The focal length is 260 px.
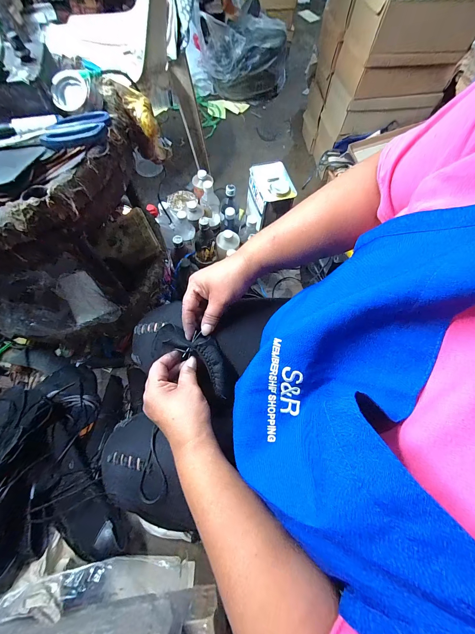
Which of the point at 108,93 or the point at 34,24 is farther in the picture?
the point at 34,24

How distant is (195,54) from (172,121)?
0.902 feet

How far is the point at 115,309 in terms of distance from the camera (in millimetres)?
480

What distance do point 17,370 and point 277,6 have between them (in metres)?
1.92

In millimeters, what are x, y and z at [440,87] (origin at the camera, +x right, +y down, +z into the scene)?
(647, -729, 815)

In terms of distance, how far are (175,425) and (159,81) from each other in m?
0.86

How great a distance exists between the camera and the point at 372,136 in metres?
0.91

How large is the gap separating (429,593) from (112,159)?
0.48 meters

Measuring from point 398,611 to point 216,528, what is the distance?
0.14 meters

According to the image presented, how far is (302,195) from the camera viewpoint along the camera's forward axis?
3.398 ft

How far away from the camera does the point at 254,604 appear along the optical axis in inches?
7.44

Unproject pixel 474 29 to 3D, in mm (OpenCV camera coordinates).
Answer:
(654, -791, 707)

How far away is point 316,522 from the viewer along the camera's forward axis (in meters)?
0.17

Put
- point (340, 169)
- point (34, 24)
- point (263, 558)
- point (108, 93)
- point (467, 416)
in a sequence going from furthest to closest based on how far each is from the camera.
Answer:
point (34, 24) → point (340, 169) → point (108, 93) → point (263, 558) → point (467, 416)

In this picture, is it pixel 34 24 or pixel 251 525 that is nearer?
pixel 251 525

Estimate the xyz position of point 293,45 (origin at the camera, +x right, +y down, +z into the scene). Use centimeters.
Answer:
(32.6, -157.8, 149.3)

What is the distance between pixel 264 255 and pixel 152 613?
1.858 feet

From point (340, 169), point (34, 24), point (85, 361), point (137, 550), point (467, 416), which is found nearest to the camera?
point (467, 416)

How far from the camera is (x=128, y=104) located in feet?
1.24

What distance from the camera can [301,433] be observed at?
201mm

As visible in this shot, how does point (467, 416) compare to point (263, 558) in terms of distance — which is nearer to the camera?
point (467, 416)

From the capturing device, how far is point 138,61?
2.414 feet

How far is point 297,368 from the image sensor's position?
7.77 inches
